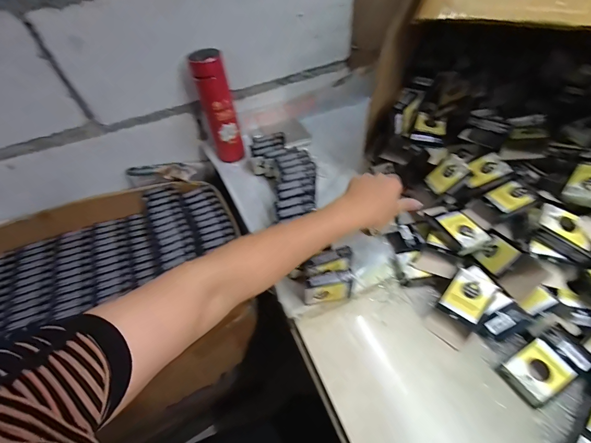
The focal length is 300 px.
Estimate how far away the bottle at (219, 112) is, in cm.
63.4
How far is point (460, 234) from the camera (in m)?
0.450
